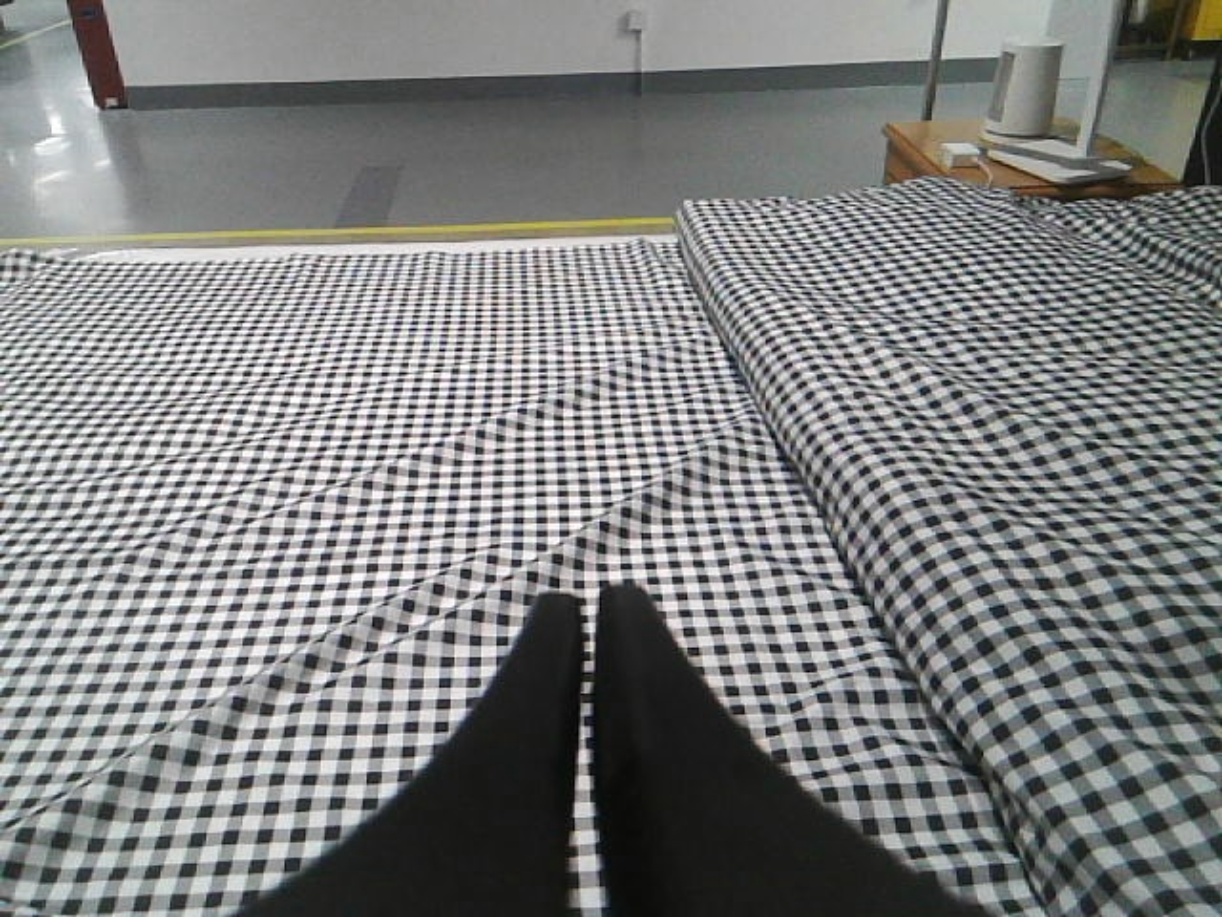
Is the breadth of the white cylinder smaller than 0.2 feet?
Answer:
No
